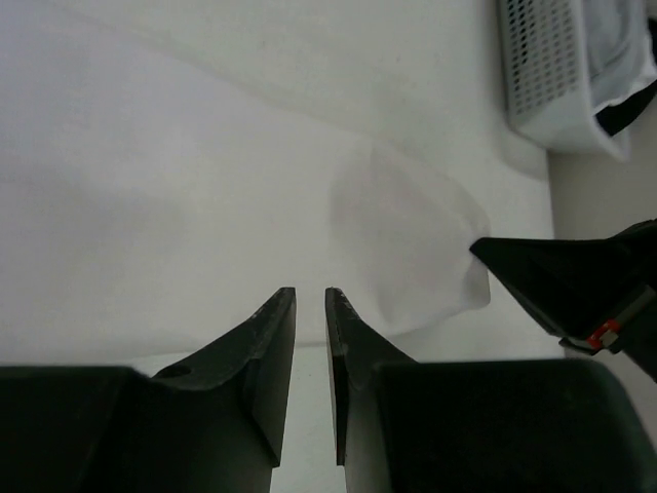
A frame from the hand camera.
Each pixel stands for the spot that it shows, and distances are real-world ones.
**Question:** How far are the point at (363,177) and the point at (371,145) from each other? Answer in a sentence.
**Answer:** The estimated distance from the point at (371,145) to the point at (363,177) is 3.2 centimetres.

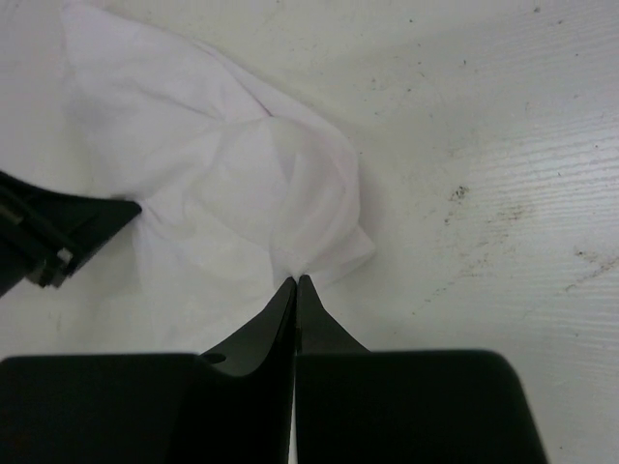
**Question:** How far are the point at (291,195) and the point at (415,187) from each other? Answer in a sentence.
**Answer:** The estimated distance from the point at (415,187) to the point at (291,195) is 7.9 centimetres.

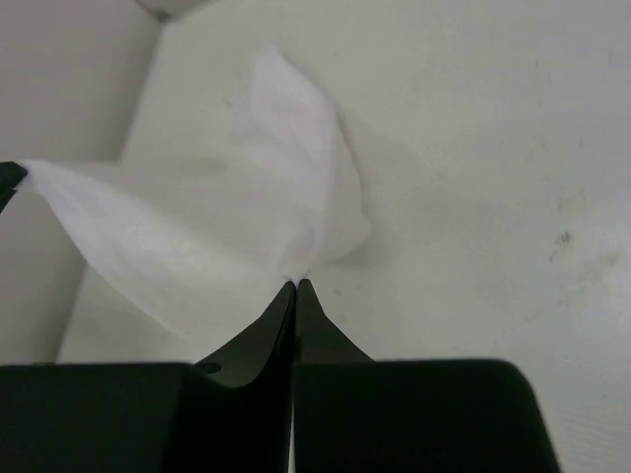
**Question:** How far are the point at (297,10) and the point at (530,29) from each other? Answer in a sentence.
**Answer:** The estimated distance from the point at (530,29) to the point at (297,10) is 35.3 centimetres.

